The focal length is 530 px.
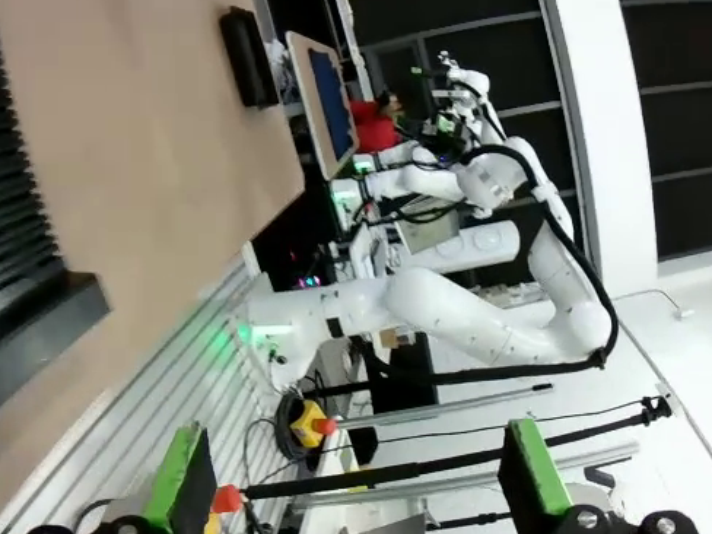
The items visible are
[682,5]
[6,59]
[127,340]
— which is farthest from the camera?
[682,5]

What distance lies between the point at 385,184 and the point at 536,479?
6.785 ft

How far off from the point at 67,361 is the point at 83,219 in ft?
0.400

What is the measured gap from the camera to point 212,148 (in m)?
0.697

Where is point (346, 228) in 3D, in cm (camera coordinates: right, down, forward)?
(-3.9, -16.0, 218.3)

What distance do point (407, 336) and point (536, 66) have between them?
136.64 inches

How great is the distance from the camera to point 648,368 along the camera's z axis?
3.766 metres

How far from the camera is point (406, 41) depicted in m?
4.624

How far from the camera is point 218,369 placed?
2.886 ft

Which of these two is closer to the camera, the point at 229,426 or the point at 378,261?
the point at 229,426

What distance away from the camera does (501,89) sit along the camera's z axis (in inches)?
187.09

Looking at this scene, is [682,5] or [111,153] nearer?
[111,153]

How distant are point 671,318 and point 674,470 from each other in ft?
6.501

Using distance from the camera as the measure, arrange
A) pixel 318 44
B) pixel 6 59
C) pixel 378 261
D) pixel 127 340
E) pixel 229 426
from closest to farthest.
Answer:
pixel 6 59 < pixel 127 340 < pixel 229 426 < pixel 318 44 < pixel 378 261

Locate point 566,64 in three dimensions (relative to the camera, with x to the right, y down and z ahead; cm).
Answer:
(192.4, -186.8, 435.8)

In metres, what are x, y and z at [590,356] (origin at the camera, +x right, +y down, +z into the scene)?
(0.447, 0.169, 0.934)

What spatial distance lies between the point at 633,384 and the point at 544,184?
3.334 m

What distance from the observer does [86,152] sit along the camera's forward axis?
0.416 meters

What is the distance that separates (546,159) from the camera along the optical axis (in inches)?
195.87

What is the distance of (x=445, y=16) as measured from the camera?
14.781 feet

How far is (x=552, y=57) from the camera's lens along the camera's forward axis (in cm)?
454.4

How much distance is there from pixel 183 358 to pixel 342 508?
60.0cm

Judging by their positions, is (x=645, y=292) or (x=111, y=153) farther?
(x=645, y=292)
